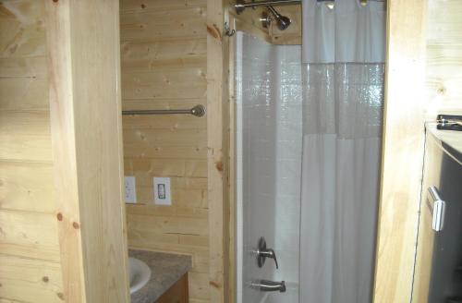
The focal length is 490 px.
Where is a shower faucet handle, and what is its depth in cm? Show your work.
Location: (265, 253)
Opposite edges: (259, 239), (276, 268)
Span in the image = √((276 - 259)² + (268 - 239)²) = 34 px
Physical span ≈ 16.6 cm
Depth = focal length × physical span / span in the image = 490 × 16.6 / 34 = 239.2 cm
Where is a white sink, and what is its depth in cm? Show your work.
Location: (138, 273)
Opposite edges: (137, 259), (138, 289)
Span in the image = √((138 - 137)² + (289 - 259)²) = 30 px
Physical span ≈ 12.1 cm
Depth = focal length × physical span / span in the image = 490 × 12.1 / 30 = 197.6 cm
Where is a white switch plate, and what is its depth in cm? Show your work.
Location: (162, 191)
Opposite edges: (161, 177), (164, 204)
Span in the image = √((164 - 161)² + (204 - 177)²) = 27 px
Physical span ≈ 11.6 cm
Depth = focal length × physical span / span in the image = 490 × 11.6 / 27 = 210.5 cm
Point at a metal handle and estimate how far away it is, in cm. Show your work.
Location: (437, 210)
Opposite edges: (434, 187), (439, 231)
Span in the image = √((439 - 434)² + (231 - 187)²) = 44 px
Physical span ≈ 9.0 cm
Depth = focal length × physical span / span in the image = 490 × 9.0 / 44 = 100.2 cm
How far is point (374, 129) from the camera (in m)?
2.15
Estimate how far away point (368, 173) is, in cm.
217.2
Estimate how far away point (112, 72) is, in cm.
136.6
